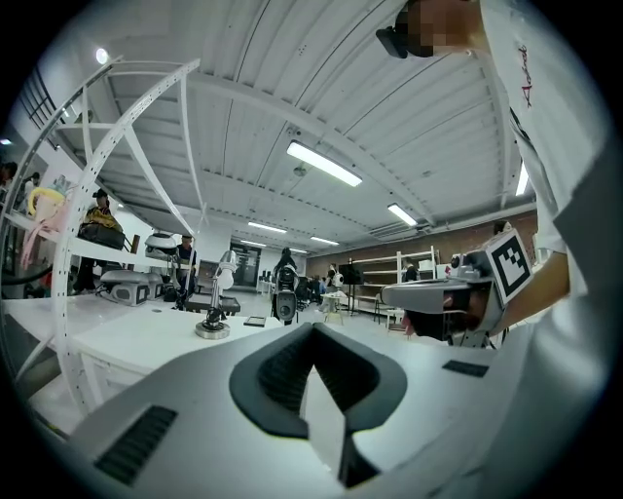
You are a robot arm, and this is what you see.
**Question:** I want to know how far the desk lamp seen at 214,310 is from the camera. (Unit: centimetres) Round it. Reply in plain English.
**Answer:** Along the camera's viewing axis, the desk lamp seen at 214,310 is 52 centimetres out.

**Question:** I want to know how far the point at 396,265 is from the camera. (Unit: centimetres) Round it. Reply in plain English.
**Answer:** Along the camera's viewing axis, the point at 396,265 is 422 centimetres out.

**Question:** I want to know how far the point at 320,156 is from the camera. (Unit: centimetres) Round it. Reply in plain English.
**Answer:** Along the camera's viewing axis, the point at 320,156 is 165 centimetres out.

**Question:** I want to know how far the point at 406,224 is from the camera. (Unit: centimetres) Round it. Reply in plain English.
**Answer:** Along the camera's viewing axis, the point at 406,224 is 375 centimetres out.

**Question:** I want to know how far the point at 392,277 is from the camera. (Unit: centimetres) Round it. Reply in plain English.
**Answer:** Along the camera's viewing axis, the point at 392,277 is 420 centimetres out.

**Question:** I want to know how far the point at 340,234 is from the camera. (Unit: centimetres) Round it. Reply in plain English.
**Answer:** Along the camera's viewing axis, the point at 340,234 is 527 centimetres out.

